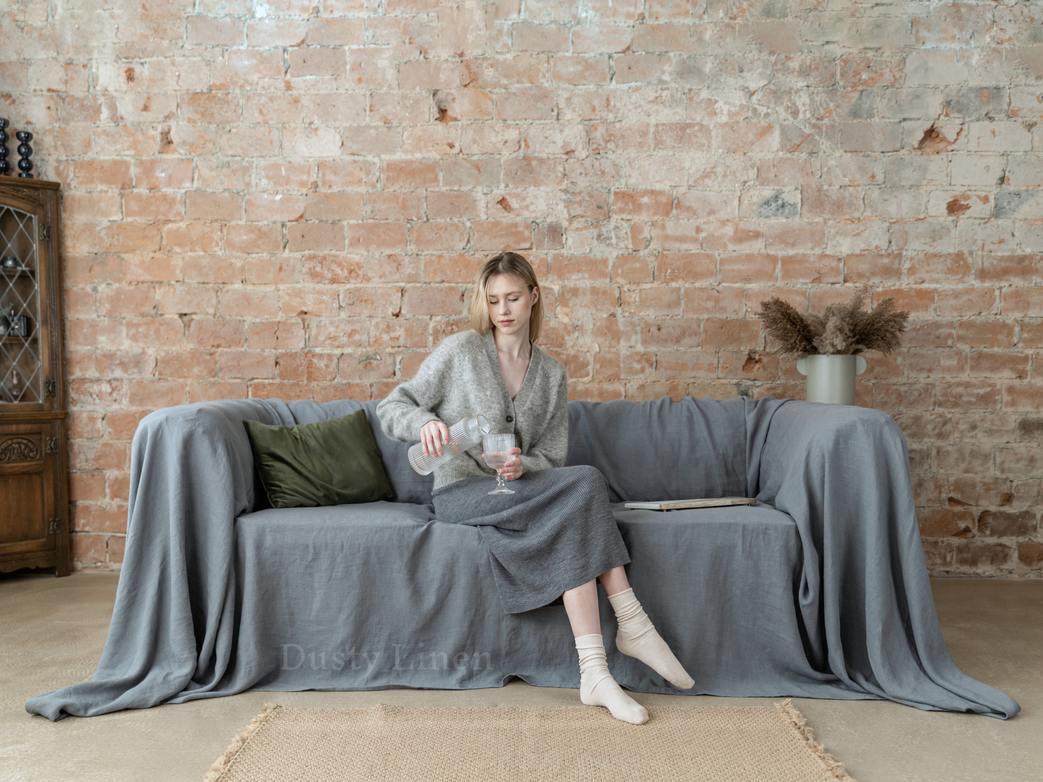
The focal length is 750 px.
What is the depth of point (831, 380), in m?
2.90
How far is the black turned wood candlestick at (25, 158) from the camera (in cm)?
337.5
